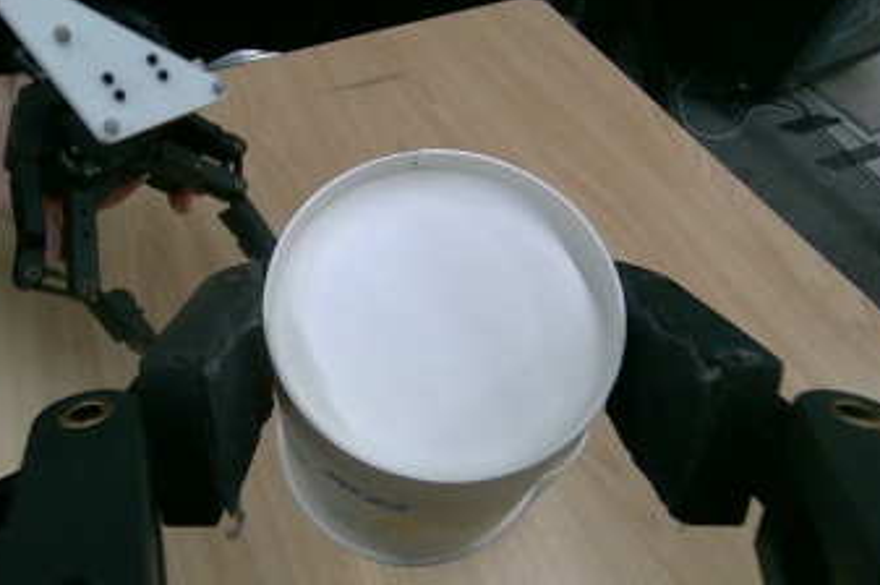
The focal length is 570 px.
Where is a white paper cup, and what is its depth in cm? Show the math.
Position in the image: (445, 304)
Edge pixels: (278, 375), (623, 331)
Size in pixels = √((623 − 278)² + (375 − 331)²) = 348 px
Physical size ≈ 5.1 cm
Depth = focal length × physical size ÷ size in pixels = 570 × 5.1 ÷ 348 = 8.4 cm
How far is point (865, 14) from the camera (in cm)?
138.7
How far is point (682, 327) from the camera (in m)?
0.077
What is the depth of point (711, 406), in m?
0.070
